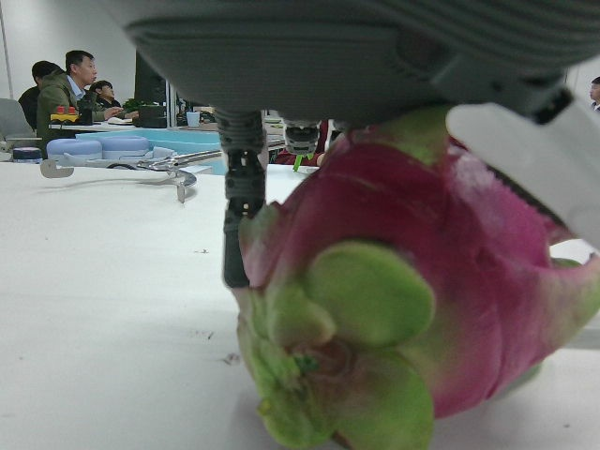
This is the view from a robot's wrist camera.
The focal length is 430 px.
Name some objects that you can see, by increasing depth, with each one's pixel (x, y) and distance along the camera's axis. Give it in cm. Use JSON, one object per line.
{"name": "silver metal tool", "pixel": [172, 164], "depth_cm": 57.6}
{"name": "blue plastic container", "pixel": [56, 149], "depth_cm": 71.8}

